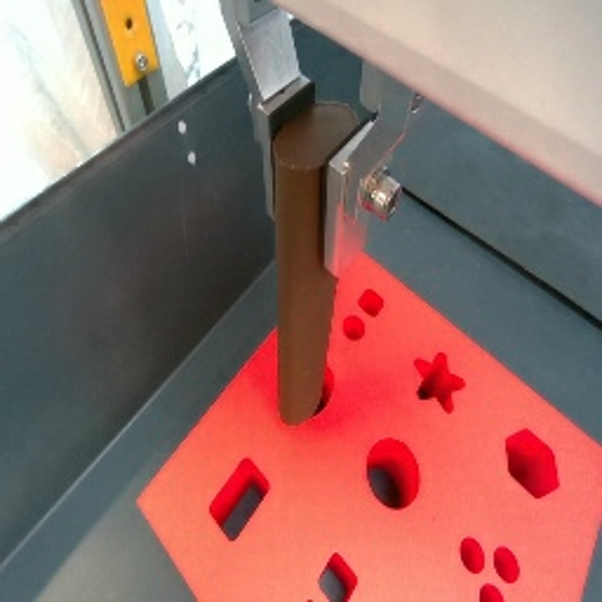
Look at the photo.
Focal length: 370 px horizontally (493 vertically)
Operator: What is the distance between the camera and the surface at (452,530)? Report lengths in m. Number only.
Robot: 0.226
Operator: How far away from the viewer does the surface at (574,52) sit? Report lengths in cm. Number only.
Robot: 5.8
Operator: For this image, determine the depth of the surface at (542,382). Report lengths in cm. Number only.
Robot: 32.8
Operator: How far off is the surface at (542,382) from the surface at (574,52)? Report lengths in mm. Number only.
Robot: 335
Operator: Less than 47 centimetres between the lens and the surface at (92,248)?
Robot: Yes
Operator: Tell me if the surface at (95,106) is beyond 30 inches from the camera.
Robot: No
